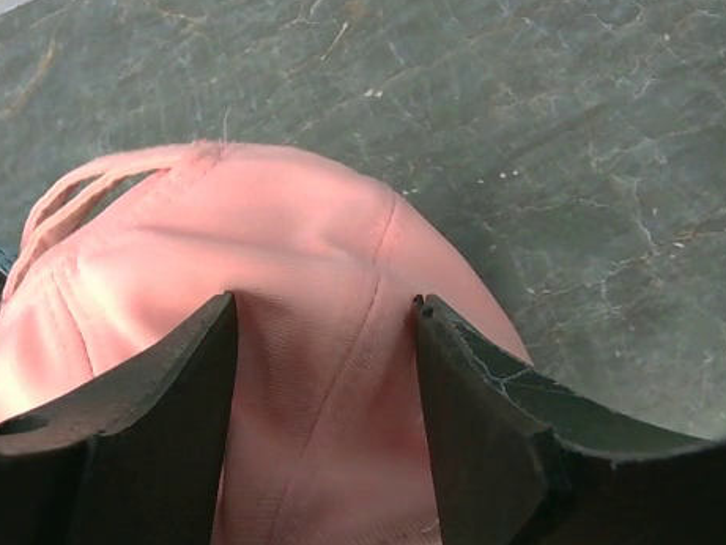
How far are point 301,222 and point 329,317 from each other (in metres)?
0.03

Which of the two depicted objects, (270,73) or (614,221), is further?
(270,73)

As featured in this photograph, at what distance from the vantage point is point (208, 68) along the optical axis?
18.43 inches

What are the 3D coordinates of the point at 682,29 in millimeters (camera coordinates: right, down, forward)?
(185, -141, 356)

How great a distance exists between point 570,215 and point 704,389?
0.11 metres

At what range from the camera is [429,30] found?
41.1 cm

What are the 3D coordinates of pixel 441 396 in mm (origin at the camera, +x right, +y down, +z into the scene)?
(14, 23, 114)

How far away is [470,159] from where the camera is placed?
0.38m

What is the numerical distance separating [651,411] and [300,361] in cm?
24.2

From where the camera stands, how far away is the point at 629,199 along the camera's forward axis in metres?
0.35

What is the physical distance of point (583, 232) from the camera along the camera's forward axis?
352mm

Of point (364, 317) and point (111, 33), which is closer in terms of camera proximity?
point (364, 317)

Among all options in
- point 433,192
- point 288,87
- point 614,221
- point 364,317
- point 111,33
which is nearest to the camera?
point 364,317

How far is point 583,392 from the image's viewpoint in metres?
0.34

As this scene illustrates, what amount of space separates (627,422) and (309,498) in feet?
0.30

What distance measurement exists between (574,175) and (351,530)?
270 millimetres

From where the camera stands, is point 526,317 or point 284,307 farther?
point 526,317

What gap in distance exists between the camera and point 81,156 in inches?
19.46

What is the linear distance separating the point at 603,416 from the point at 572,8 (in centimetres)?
36.5

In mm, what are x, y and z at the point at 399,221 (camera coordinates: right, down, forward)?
(10, -15, 174)

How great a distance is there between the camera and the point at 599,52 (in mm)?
369

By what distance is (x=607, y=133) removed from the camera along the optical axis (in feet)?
1.18

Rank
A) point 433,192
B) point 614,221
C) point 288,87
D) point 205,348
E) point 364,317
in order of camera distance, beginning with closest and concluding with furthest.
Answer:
point 205,348 → point 364,317 → point 614,221 → point 433,192 → point 288,87
